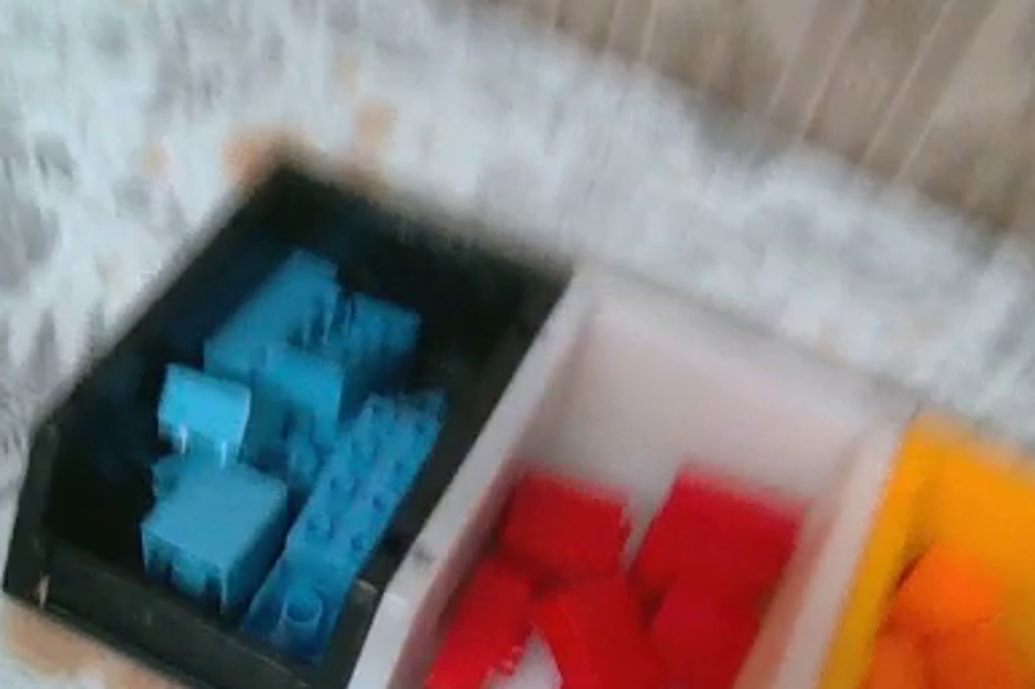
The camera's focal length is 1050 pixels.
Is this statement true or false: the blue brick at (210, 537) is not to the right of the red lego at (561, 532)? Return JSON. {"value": "true"}
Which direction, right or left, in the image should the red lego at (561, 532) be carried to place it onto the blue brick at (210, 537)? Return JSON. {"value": "left"}
